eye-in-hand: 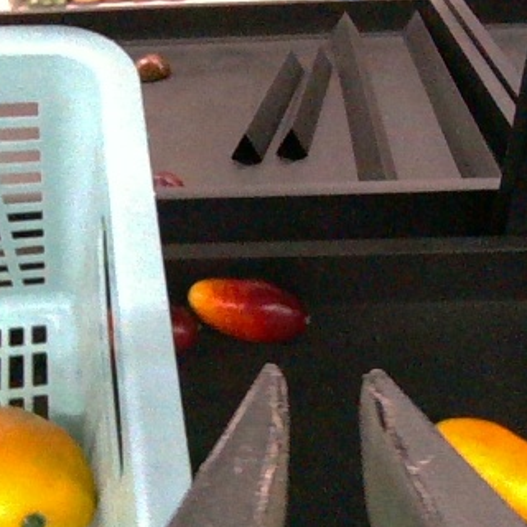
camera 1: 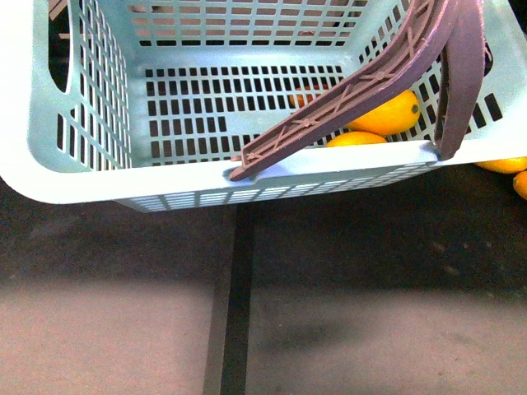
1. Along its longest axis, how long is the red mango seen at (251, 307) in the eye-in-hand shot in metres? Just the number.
0.121
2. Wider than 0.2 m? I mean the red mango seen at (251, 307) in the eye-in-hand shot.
no
